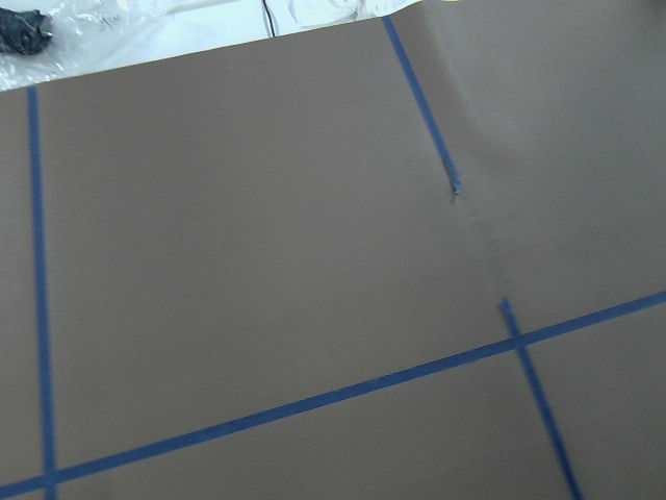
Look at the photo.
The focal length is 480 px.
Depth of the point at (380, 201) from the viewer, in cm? I'd say 47.9 cm.
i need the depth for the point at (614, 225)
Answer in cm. I'd say 47.9 cm.
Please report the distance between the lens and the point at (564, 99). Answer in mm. About 533 mm from the camera.
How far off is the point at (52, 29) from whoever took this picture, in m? Roughly 0.640 m.
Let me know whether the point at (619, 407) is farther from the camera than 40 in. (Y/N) N
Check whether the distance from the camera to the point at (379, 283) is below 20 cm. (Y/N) N
